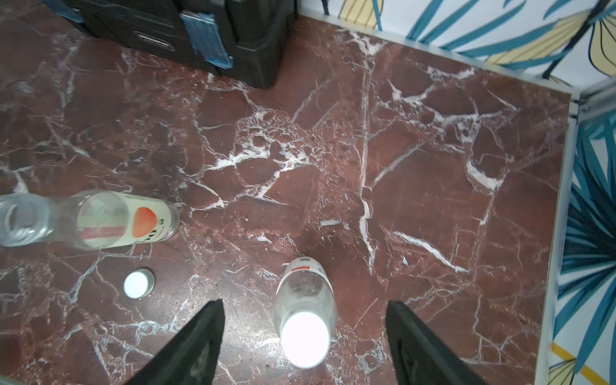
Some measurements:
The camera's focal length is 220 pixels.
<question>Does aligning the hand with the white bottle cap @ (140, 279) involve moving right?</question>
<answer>No</answer>
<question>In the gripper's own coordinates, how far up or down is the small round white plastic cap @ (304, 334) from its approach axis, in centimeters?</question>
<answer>The up/down offset of the small round white plastic cap @ (304, 334) from the tool axis, in the end effector's frame, is 8.0 cm down.</answer>
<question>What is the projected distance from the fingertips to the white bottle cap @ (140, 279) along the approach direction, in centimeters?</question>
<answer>The white bottle cap @ (140, 279) lies ahead of the gripper tips, along the gripper axis, by 18.2 cm.</answer>
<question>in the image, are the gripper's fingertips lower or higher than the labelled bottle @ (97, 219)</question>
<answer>The gripper's fingertips are lower in the image.</answer>
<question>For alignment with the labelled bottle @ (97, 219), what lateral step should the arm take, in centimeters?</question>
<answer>For the fingers to line up with the labelled bottle @ (97, 219), the hand should shift 21.9 cm to the left.</answer>
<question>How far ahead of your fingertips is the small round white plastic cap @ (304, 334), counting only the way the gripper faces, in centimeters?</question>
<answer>The remaining forward travel before the fingers are even with the small round white plastic cap @ (304, 334) is 4.0 cm.</answer>
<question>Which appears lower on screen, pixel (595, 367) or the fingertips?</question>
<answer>In the camera image, pixel (595, 367) appears lower than the fingertips.</answer>
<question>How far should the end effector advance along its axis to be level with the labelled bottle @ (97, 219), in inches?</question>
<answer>Projected onto the approach axis, the distance from the fingertips to the labelled bottle @ (97, 219) comes to 5.0 in.</answer>
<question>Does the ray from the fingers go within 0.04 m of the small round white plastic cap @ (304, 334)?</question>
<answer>No</answer>
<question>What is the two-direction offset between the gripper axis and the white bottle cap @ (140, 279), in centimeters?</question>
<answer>To center the white bottle cap @ (140, 279) on the tool axis, the gripper moves 25.9 cm to the left and 18.5 cm down.</answer>
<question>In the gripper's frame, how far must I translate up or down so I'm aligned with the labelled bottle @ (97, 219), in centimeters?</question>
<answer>For the arm to point straight at the labelled bottle @ (97, 219), its up/down shift in the tool frame is 4.1 cm down.</answer>
